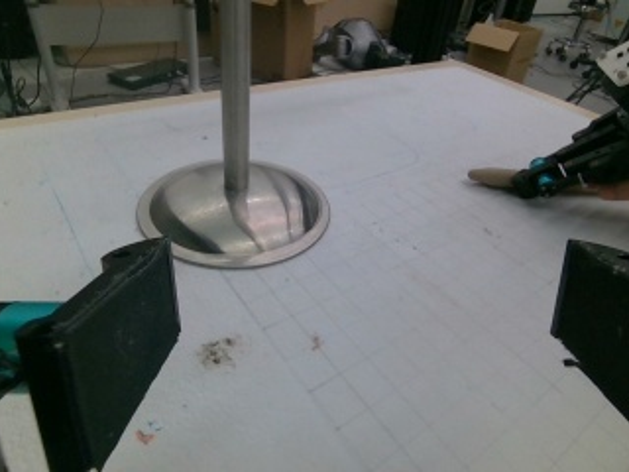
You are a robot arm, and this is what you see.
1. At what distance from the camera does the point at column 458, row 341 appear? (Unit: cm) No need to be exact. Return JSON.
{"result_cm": 26}
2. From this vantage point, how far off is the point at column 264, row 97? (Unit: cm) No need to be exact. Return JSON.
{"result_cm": 54}
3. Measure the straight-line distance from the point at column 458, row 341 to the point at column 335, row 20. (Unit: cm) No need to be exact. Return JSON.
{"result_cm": 285}
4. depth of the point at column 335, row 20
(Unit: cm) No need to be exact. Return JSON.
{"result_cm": 272}
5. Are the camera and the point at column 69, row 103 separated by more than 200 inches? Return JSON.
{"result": false}
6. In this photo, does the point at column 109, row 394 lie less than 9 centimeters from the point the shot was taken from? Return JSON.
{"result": true}
